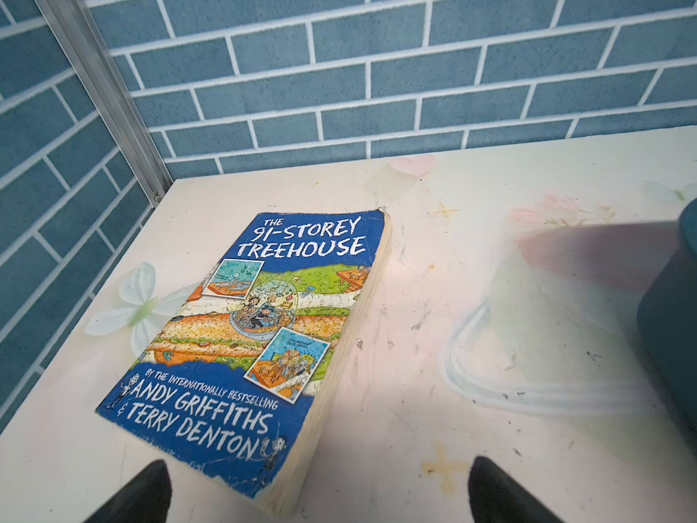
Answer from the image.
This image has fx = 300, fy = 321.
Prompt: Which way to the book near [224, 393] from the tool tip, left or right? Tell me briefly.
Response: Pretty sure it's left.

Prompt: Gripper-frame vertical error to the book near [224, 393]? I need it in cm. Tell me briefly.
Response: It's 4.1cm down in the gripper's frame.

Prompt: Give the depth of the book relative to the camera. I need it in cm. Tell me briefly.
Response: Its depth is about 17.3cm.

